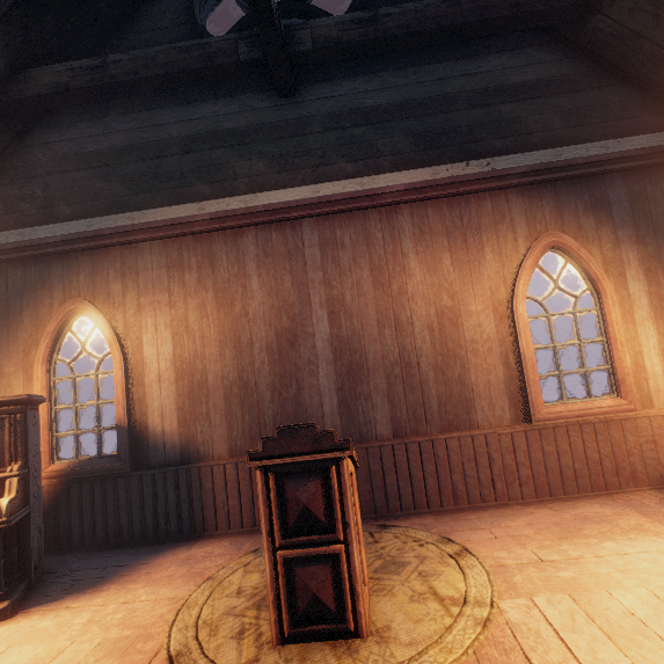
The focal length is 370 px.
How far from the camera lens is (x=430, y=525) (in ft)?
12.4

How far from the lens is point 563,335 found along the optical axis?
3720cm

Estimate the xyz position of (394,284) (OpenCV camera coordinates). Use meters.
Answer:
(0.78, -0.58, 4.61)

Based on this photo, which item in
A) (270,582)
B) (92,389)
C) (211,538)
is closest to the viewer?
(270,582)

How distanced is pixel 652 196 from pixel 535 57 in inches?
92.2

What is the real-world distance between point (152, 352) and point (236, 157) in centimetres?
281

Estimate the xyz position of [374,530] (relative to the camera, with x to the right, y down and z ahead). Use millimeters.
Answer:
(458, 2105, 3829)

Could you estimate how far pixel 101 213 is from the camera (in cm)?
520

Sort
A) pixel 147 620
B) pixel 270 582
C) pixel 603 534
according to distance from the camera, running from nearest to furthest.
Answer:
pixel 270 582
pixel 147 620
pixel 603 534

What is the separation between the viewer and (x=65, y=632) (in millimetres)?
2752

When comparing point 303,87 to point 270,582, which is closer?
point 270,582

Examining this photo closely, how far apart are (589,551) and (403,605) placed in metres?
1.63

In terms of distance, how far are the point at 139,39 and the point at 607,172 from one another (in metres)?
6.53

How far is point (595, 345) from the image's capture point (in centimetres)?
2358

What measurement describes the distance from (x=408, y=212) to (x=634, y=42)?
319cm

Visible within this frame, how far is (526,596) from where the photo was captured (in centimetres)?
238

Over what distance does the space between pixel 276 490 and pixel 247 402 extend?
91.4 inches

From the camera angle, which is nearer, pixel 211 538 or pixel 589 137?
pixel 211 538

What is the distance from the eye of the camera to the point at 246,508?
436 centimetres

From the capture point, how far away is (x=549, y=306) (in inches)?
1931

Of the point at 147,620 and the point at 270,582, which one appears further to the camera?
the point at 147,620

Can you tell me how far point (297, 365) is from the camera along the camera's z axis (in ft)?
15.0

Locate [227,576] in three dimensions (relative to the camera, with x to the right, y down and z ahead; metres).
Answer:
(-0.92, 2.18, 3.24)
